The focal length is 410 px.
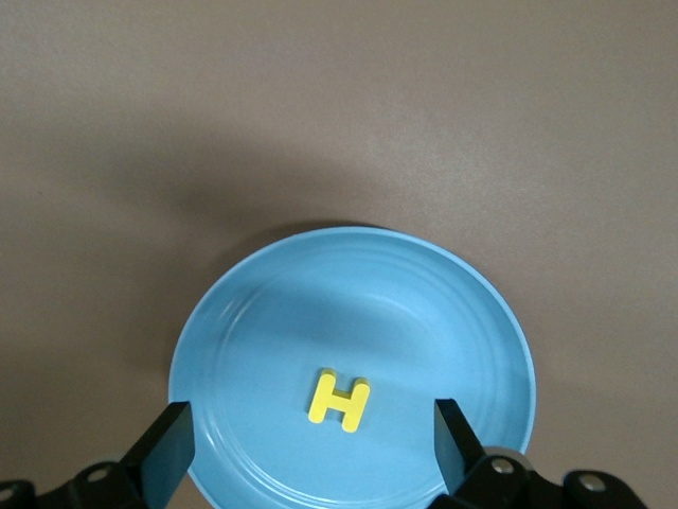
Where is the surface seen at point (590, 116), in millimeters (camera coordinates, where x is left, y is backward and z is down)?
(-133, -216, -75)

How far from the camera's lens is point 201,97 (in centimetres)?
21.4

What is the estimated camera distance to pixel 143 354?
24.0cm

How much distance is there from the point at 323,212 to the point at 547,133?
0.417 feet

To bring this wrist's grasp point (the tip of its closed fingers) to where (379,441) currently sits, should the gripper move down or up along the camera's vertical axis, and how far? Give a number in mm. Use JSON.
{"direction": "down", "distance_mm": 52}

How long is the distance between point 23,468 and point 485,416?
0.934 ft

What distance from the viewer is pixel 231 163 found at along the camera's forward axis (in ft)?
0.724

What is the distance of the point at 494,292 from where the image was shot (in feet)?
0.683

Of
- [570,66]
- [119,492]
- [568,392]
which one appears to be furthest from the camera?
[568,392]

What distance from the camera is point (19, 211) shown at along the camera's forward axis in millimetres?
225

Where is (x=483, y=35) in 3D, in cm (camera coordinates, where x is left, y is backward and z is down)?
(-7.3, -20.9, -11.4)

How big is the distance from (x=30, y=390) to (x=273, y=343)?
152mm

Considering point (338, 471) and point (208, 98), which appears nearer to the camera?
point (208, 98)

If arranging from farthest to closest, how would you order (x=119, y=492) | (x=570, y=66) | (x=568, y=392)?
(x=568, y=392) → (x=570, y=66) → (x=119, y=492)

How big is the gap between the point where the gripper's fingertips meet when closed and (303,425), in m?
0.091

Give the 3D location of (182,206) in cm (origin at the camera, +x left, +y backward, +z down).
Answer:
(8.7, -22.5, -2.7)

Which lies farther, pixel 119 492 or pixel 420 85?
pixel 420 85

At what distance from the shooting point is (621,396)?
24.4cm

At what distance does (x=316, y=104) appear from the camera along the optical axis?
215 mm

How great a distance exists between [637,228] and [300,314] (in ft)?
0.637

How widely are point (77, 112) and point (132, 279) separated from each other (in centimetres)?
9.3

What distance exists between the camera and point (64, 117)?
0.216 meters

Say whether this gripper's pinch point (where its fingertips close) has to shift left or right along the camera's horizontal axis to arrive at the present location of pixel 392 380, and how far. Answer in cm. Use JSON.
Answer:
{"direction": "right", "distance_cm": 4.1}

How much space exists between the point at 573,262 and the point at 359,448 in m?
0.165

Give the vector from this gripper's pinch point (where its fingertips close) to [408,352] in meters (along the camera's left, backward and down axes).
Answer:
(-0.049, -0.071, -0.005)

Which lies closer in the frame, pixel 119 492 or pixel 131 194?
pixel 119 492

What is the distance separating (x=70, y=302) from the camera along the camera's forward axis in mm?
234
